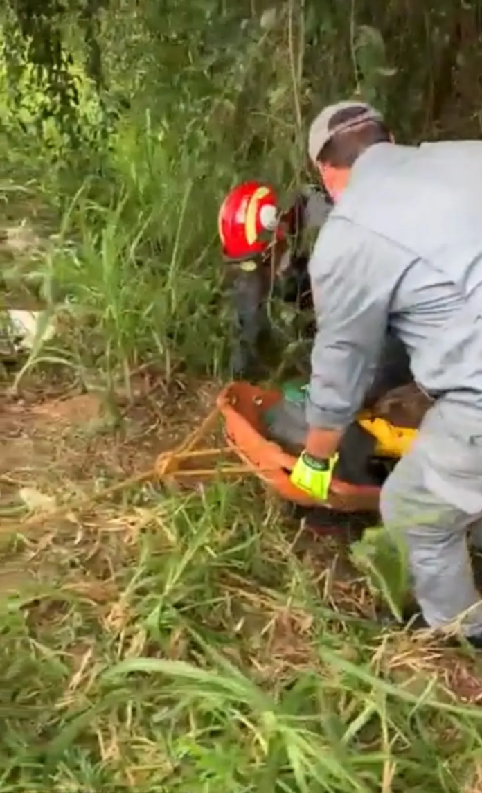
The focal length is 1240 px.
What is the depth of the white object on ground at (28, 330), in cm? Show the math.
Edge pixels: (6, 329), (55, 329)
Physical size ≈ 15.0 cm
Apparent size = 55 − 6 = 49 px
Distance = focal length × physical size ÷ apparent size = 1240 × 15.0 ÷ 49 = 379.6 cm
